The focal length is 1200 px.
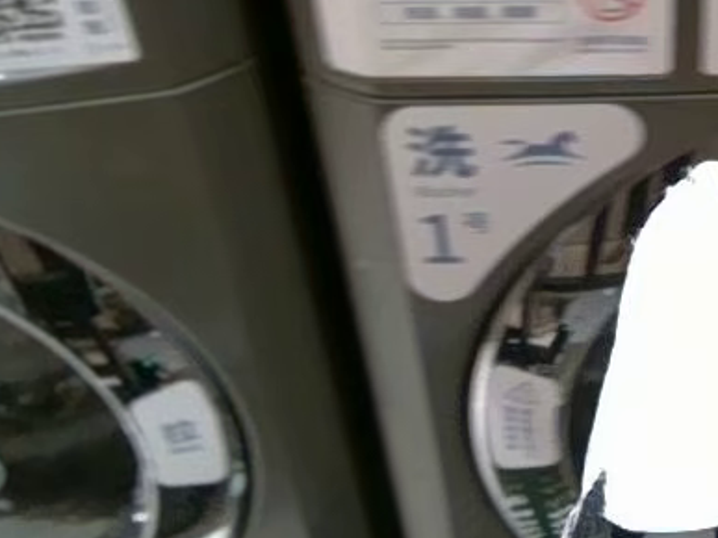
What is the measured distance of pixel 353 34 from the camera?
2.158 ft

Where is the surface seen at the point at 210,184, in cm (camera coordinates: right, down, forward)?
(-8.3, -5.1, 76.0)

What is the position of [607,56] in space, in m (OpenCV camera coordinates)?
(0.132, -0.114, 0.634)

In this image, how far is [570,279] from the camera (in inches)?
29.35

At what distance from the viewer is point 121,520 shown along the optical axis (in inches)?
37.65

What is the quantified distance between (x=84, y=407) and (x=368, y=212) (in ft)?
0.861

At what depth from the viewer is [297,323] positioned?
851 millimetres

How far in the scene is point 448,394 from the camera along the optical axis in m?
0.832

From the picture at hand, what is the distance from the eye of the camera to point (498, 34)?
0.637m

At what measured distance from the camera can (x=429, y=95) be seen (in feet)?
2.201

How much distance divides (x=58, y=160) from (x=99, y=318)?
12.4 cm

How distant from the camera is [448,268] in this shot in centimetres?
75.3

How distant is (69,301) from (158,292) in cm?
5.4

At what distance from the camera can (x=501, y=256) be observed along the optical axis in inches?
29.12

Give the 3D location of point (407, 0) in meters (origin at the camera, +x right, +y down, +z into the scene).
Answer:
(0.027, -0.139, 0.636)
